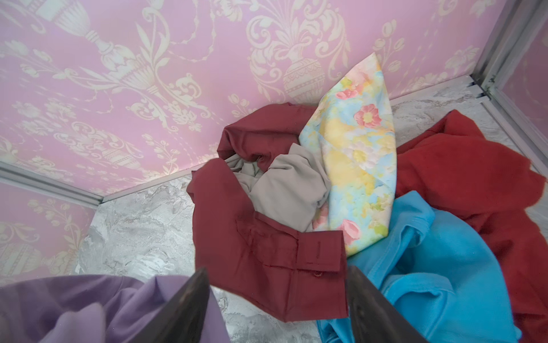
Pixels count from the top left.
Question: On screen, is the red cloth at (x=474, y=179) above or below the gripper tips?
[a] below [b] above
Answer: b

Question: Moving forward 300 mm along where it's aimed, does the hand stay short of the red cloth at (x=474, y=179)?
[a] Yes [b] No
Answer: b

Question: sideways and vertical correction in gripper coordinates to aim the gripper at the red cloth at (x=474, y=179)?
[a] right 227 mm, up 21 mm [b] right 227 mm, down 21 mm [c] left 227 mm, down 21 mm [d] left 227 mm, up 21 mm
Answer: b

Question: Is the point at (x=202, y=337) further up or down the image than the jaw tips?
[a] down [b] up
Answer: a

